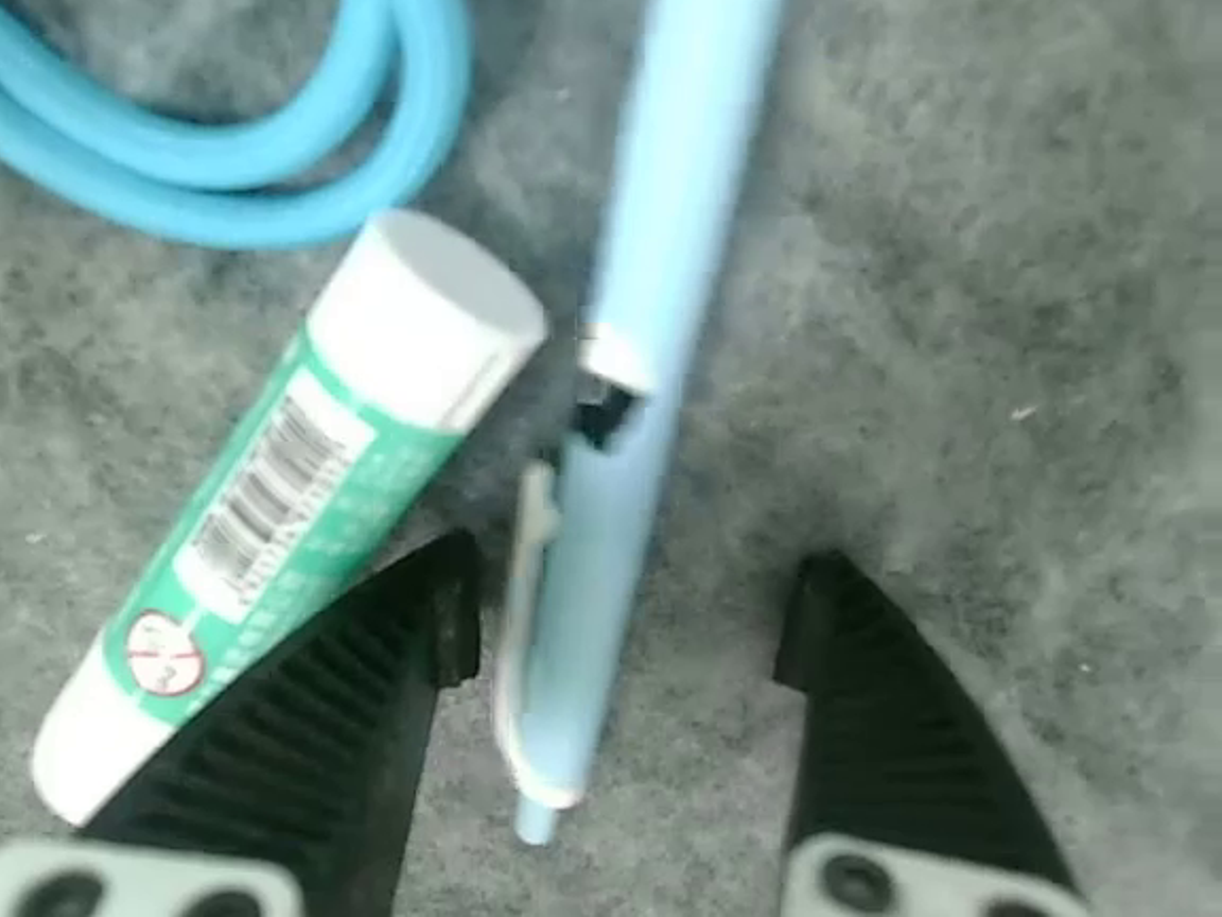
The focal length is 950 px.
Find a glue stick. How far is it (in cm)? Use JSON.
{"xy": [423, 327], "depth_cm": 9.1}
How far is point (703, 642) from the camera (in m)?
0.122
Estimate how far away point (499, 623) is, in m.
0.129
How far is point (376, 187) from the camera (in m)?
0.096
